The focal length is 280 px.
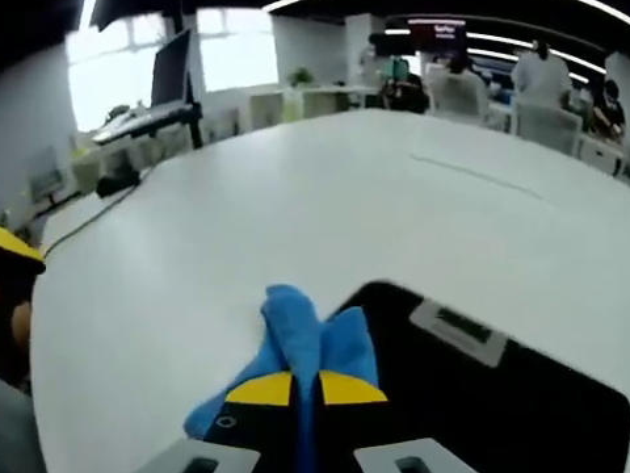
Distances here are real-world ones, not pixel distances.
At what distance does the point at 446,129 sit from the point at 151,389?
861mm

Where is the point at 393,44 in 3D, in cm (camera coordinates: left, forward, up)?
(-112.3, 304.2, 263.5)

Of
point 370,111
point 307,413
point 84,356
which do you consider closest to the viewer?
point 307,413

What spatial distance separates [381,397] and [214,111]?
5.042m

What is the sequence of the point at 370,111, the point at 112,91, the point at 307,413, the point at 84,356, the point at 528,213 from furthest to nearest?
the point at 112,91
the point at 370,111
the point at 528,213
the point at 84,356
the point at 307,413

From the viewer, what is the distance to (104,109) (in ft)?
9.545

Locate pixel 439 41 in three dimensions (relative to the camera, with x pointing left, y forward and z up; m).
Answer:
(-1.251, 2.024, 1.905)

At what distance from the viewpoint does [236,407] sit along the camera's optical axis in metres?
0.072

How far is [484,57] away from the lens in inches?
158.01

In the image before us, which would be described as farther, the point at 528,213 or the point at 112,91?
the point at 112,91

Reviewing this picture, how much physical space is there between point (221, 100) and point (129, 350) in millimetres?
5034

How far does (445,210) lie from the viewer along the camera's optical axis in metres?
0.280

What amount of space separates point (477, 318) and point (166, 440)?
19.6 cm

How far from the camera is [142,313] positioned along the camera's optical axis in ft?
0.561

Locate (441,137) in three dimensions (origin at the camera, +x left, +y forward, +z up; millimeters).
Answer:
(-318, 612, 247)

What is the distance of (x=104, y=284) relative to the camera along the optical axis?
0.199 metres

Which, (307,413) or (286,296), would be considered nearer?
(307,413)

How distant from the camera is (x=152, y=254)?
237mm

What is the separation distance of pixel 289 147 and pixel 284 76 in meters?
5.271

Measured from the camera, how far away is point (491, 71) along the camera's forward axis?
4078 millimetres

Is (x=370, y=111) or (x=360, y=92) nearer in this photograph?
(x=370, y=111)

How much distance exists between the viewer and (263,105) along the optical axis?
4.030 m

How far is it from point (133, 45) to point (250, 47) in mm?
2167
